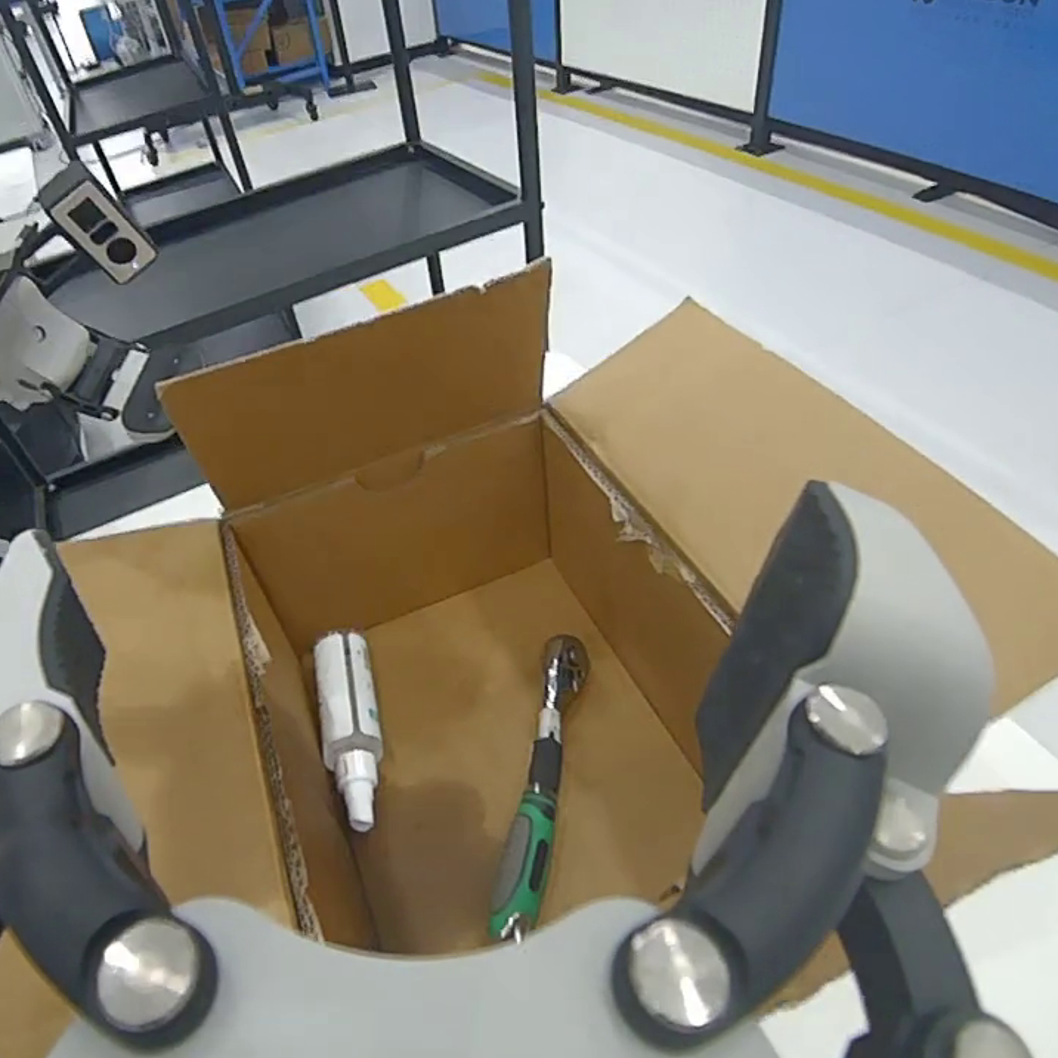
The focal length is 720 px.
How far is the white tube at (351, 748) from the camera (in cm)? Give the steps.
True size ≈ 12.4 cm
Edges: (338, 632), (362, 832)
Apparent size = √((362 - 338)² + (832 - 632)²) = 201 px
Depth = focal length · true size / apparent size = 720 · 12.4 / 201 = 44.4 cm
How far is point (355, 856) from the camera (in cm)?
42.5
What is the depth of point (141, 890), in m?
0.064
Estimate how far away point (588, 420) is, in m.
0.461
